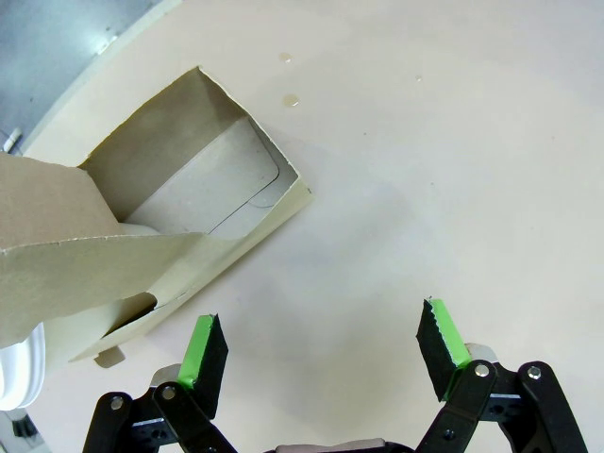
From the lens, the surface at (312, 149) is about 24.3 centimetres away.
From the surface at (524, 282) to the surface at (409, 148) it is 13.3 centimetres.
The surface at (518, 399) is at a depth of 7.8 centimetres.
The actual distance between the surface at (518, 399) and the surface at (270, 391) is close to 19.7 centimetres.
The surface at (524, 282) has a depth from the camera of 21.6 centimetres.
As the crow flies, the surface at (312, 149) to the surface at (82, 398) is 32.2 centimetres.
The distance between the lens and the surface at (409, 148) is 23.3 centimetres.
